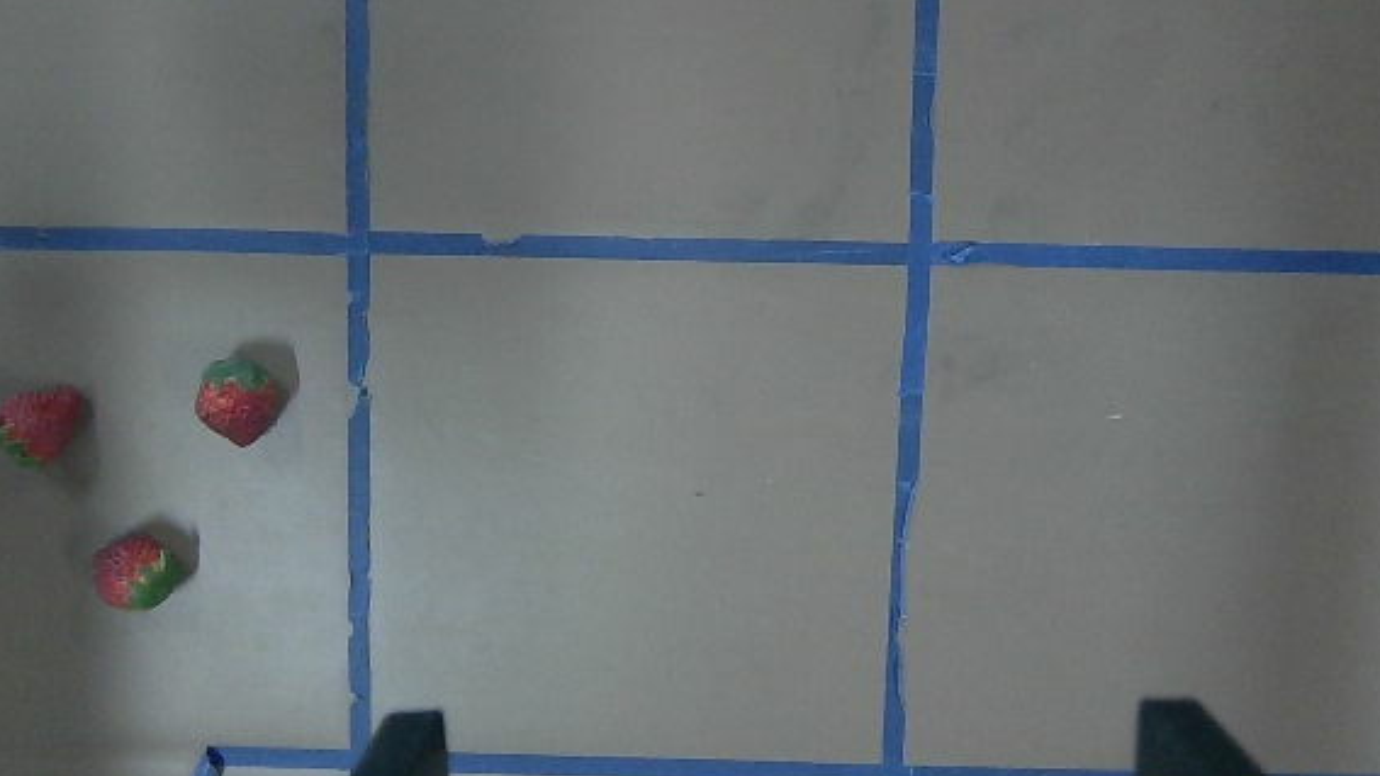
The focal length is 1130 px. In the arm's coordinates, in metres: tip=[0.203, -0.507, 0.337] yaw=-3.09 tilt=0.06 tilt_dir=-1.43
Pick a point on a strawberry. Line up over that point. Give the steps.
Strawberry: at (239, 405)
Spot straight below the gripper: (740, 422)
Error right in the picture ≈ -0.207 m
Error up in the picture ≈ 0.016 m
Picture right, in the arm's axes = (cos(yaw), sin(yaw)) = (cos(-3.09), sin(-3.09)) = (-0.999, -0.052)
Picture up, in the arm's axes = (-sin(yaw), cos(yaw)) = (0.052, -0.999)
Move = error right * picture right + error up * picture up = -0.207 * (-0.999, -0.052) + 0.016 * (0.052, -0.999) = (0.208, -0.005) m
Goal = tip + move = (0.203, -0.507) + (0.208, -0.005) = (0.411, -0.512) m
Distance to move = sqrt(0.208^2 + (-0.005)^2) = 0.208 m
Lined up already (within 0.02 m)? 0.208 >= 0.02, so no
